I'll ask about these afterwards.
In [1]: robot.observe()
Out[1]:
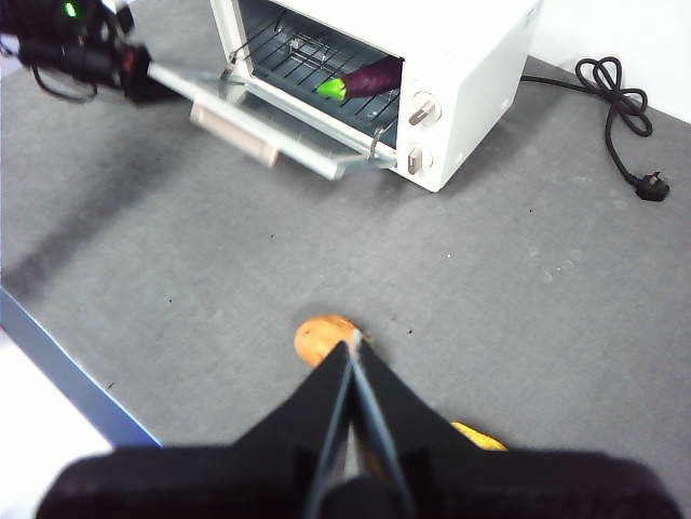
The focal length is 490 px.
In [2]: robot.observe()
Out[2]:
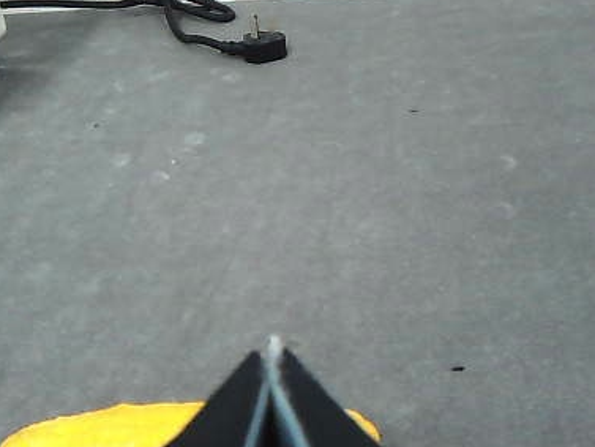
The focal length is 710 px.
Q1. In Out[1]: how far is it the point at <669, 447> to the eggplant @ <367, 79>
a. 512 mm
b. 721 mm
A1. a

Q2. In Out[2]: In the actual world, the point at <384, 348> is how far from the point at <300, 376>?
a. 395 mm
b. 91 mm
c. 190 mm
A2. c

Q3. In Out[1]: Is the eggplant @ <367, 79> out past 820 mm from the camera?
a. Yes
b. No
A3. b

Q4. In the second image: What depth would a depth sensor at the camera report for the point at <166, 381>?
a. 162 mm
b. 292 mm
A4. b

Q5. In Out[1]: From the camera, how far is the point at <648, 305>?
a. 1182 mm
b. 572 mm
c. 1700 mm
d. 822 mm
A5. b

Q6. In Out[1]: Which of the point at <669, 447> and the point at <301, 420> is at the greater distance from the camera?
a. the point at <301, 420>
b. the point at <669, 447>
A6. b

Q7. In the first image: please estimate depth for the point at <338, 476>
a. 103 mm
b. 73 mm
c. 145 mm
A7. a

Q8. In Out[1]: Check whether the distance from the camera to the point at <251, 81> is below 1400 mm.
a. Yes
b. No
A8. a

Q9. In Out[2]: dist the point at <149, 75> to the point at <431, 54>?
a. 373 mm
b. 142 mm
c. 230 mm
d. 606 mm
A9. c

